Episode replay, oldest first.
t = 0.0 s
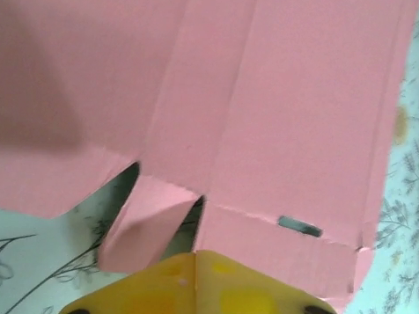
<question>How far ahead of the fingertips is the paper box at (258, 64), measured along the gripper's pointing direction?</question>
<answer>61 millimeters.</answer>
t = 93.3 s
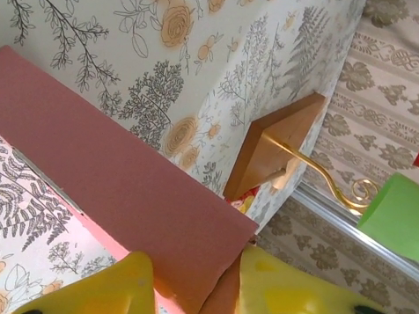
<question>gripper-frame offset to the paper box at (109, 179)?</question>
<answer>Left by 27 millimeters, up by 16 millimeters, forward by 21 millimeters.</answer>
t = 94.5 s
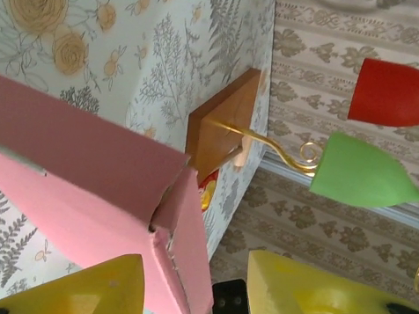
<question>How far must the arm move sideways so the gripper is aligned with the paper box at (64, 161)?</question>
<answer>Left by 48 millimeters.</answer>
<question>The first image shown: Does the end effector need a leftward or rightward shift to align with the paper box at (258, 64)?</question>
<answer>Right.</answer>
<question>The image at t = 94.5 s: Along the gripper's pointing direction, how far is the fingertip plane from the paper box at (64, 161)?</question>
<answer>40 millimeters.</answer>
